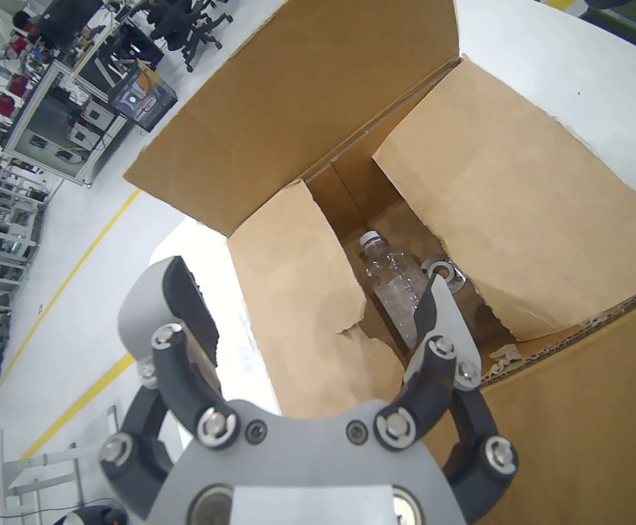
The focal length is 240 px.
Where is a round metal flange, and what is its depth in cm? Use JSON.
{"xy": [455, 279], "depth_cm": 29.3}
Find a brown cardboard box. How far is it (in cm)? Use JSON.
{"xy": [314, 93], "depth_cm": 20.2}
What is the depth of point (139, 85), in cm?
214.9
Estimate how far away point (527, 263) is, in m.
0.156
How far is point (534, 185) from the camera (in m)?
0.156
